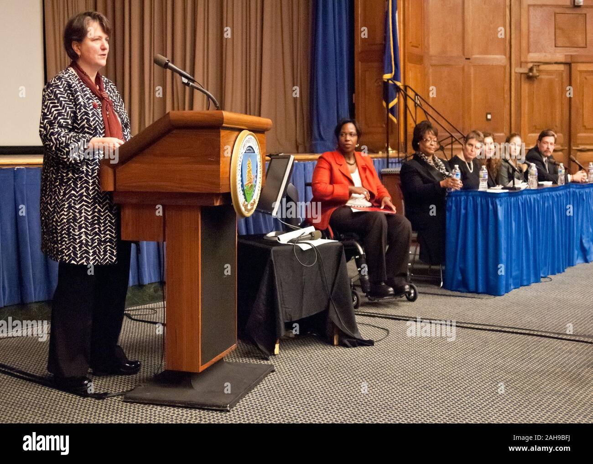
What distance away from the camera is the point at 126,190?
2.48 meters

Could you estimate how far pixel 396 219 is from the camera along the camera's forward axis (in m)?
4.66

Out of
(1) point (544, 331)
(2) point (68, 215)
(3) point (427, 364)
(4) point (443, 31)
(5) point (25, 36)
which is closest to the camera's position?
(2) point (68, 215)

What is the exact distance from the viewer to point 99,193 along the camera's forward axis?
261 centimetres

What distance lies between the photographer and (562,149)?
9211 mm

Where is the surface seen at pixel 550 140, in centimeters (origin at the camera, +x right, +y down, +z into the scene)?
(238, -86, 641)

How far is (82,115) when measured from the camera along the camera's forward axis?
2.62 m

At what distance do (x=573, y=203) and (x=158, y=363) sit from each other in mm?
4250

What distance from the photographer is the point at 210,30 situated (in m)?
7.31

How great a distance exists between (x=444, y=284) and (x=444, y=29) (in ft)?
15.0

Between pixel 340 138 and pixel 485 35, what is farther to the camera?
pixel 485 35

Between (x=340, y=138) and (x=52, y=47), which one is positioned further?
(x=52, y=47)

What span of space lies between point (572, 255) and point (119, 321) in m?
4.55

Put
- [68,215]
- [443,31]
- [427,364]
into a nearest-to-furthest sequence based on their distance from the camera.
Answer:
[68,215]
[427,364]
[443,31]

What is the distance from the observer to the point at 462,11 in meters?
8.62

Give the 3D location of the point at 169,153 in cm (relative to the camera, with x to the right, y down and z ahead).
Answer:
(-45, -27, 239)

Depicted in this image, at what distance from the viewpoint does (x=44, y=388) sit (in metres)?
2.80

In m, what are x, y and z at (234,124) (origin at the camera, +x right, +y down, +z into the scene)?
(-0.22, -0.38, 2.42)

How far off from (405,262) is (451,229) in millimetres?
549

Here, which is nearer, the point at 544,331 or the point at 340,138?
the point at 544,331

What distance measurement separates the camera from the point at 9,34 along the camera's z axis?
6004 millimetres

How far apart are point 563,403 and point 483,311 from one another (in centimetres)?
170

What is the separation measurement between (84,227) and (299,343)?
1404 mm
